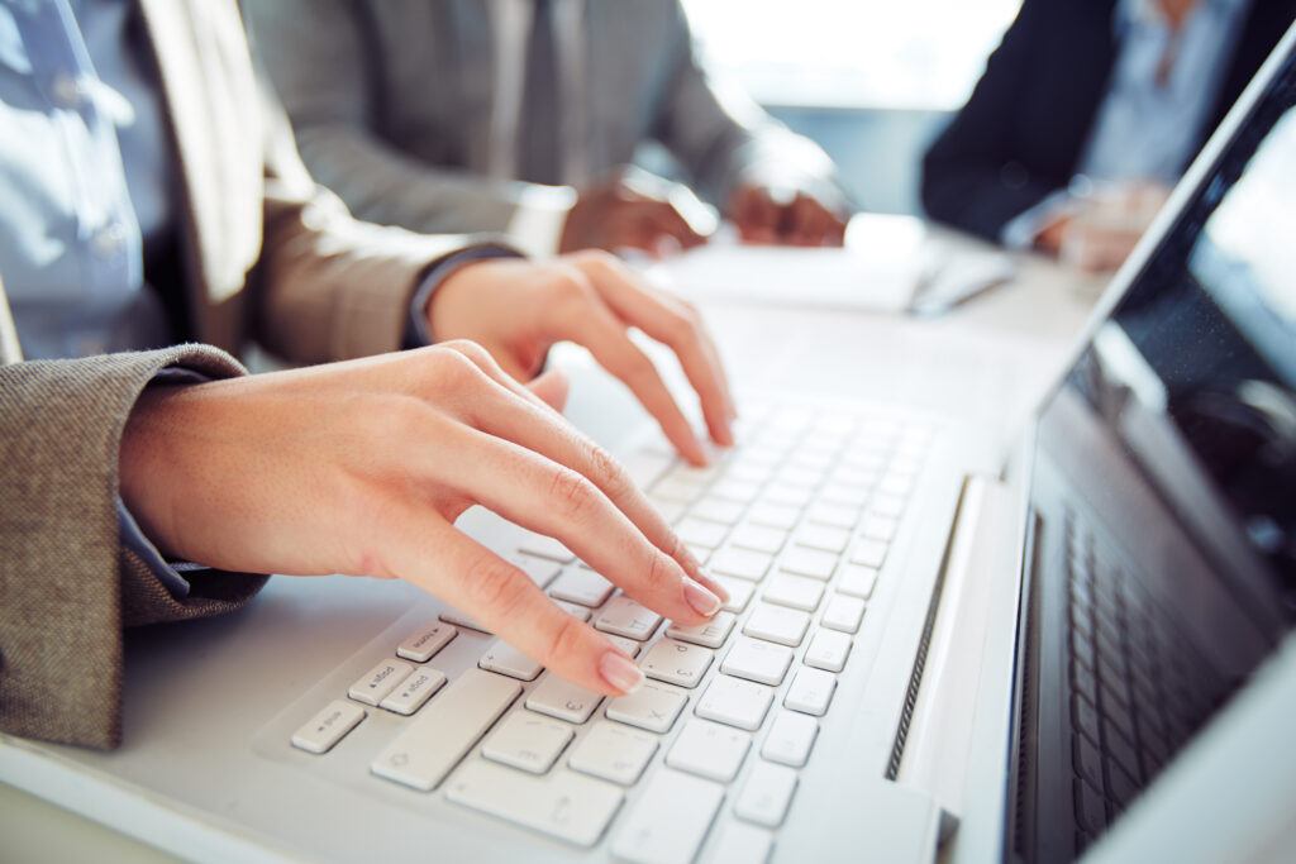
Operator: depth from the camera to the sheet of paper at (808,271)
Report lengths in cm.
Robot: approx. 61.6 centimeters
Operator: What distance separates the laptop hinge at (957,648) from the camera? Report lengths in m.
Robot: approx. 0.222 meters
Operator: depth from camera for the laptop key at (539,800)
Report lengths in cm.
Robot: approx. 17.4 centimeters
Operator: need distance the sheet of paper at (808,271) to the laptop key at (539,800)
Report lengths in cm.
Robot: approx. 49.5 centimeters
